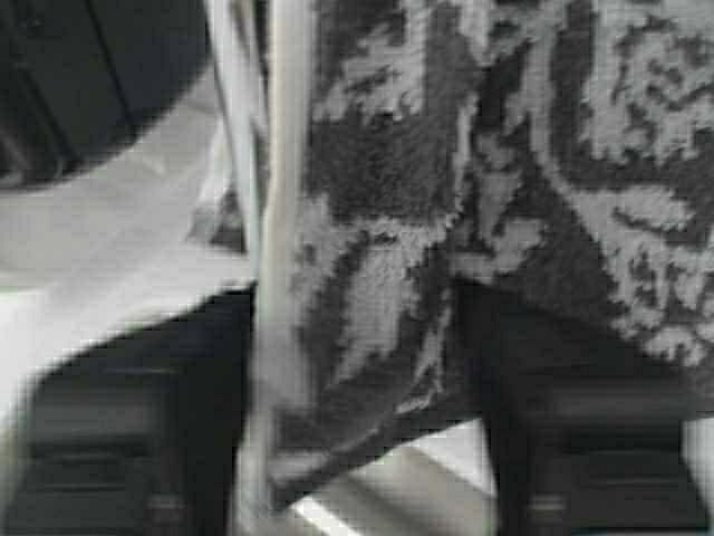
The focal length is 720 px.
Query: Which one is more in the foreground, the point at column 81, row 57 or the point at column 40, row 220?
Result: Should be the point at column 81, row 57.
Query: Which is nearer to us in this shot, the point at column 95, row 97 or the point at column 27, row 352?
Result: The nearer one is the point at column 95, row 97.
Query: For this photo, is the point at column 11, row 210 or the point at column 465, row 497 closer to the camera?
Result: The point at column 465, row 497, by the look of it.
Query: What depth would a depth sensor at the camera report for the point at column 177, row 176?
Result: 424 millimeters.
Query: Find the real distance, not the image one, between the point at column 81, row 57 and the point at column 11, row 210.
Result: Roughly 166 millimeters in a straight line.
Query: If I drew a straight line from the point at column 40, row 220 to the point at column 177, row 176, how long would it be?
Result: Estimated: 81 millimeters.
